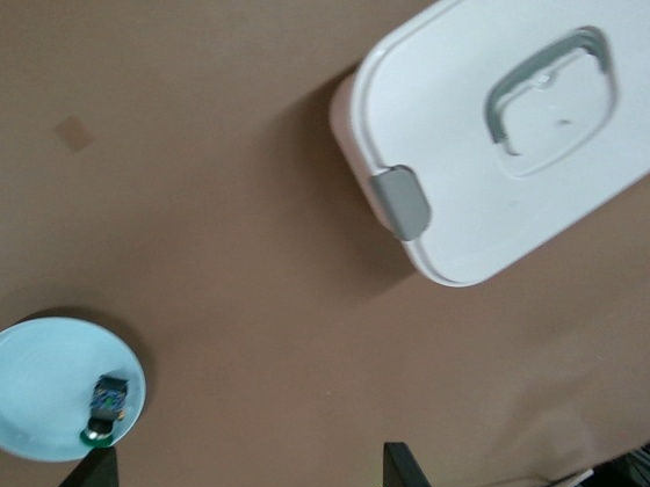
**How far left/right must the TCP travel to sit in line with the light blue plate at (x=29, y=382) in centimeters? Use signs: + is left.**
28.0

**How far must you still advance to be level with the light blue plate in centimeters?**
34.2

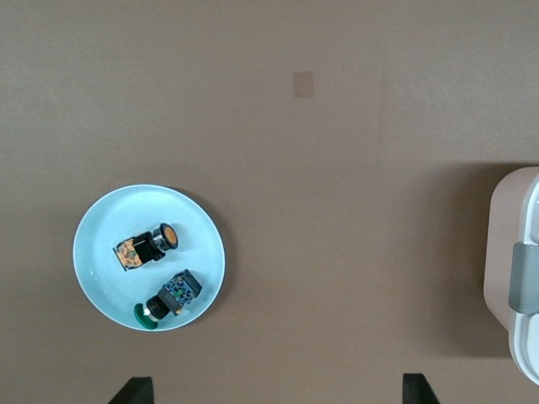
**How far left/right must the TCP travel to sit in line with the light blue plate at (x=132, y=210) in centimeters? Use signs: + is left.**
20.8

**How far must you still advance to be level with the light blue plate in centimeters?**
36.1

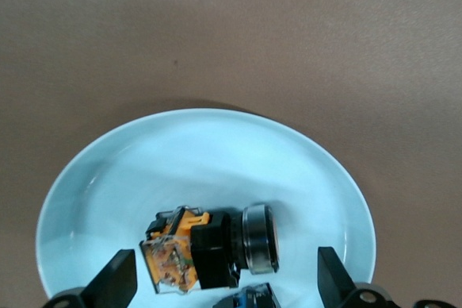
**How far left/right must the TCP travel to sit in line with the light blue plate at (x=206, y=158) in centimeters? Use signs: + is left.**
1.2

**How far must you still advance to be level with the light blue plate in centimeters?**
0.8

